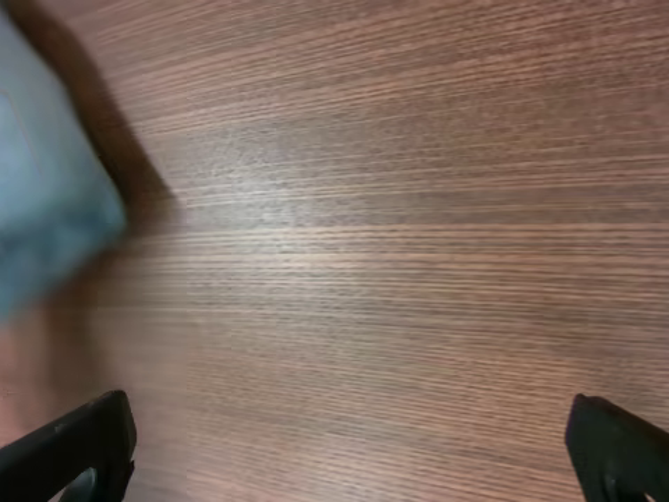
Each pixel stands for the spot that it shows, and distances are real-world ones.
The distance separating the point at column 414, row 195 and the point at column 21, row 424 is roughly 0.329 meters.
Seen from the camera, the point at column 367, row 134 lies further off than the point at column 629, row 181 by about 0.045 meters.
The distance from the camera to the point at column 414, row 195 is 0.194 meters.
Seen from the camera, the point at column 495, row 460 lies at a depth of 0.185 meters.
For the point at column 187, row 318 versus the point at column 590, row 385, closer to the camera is the point at column 590, row 385.
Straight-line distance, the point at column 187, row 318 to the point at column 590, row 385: 0.201 meters.
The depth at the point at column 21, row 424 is 0.334 meters.
